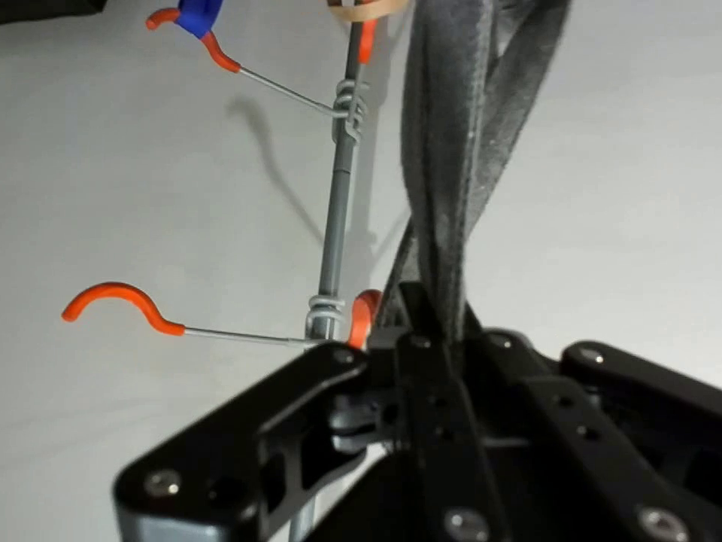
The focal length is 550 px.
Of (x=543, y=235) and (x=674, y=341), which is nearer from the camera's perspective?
(x=674, y=341)

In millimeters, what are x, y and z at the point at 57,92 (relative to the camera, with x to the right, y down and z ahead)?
(-742, -437, 1315)

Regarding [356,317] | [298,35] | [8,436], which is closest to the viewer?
[356,317]

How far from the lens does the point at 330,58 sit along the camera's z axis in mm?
1132

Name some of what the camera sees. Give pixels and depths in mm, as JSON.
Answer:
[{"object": "grey straps", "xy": [447, 135], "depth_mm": 137}]

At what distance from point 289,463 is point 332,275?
67.3 cm

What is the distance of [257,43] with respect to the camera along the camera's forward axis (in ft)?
3.941

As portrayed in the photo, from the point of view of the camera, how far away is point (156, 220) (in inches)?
42.90

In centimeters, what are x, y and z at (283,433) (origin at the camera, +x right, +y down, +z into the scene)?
(-1.5, 3.0, 10.2)

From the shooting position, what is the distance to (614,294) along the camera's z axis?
82.7 cm

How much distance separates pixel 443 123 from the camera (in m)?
0.137

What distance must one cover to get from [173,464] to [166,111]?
123.7cm

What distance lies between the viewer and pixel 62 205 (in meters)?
1.170

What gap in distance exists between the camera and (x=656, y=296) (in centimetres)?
81.1

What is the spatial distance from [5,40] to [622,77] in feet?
4.950

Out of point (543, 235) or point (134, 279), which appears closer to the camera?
point (543, 235)

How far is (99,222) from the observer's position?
1124mm

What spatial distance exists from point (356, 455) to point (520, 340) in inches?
1.87
